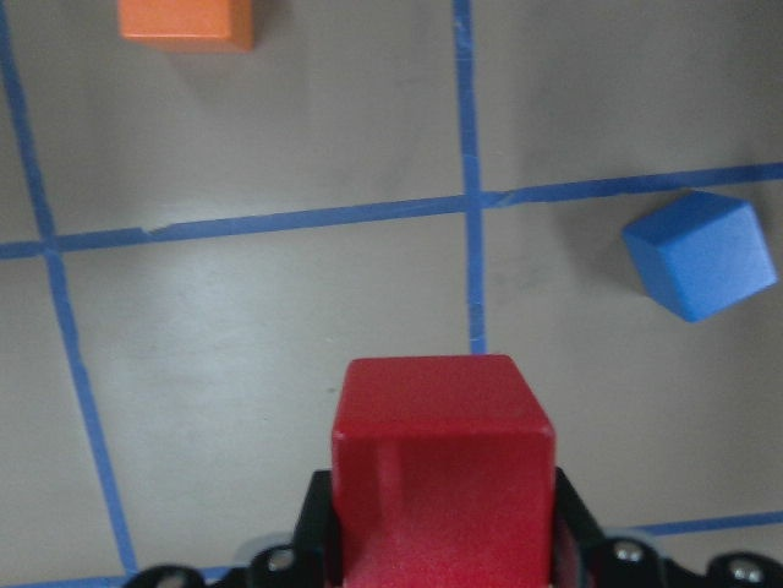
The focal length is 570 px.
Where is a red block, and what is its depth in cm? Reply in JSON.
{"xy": [444, 440], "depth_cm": 12.5}
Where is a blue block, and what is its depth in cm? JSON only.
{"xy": [700, 254], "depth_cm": 28.7}
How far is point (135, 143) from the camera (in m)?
0.314
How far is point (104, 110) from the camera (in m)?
0.309
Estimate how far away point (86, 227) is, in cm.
32.6
